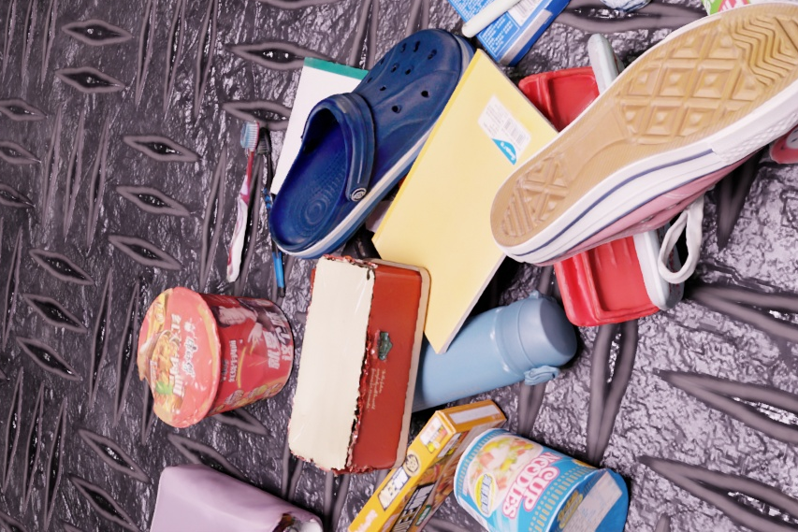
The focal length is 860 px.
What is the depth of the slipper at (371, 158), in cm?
76.1
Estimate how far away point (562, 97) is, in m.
0.576
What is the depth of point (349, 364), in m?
0.661
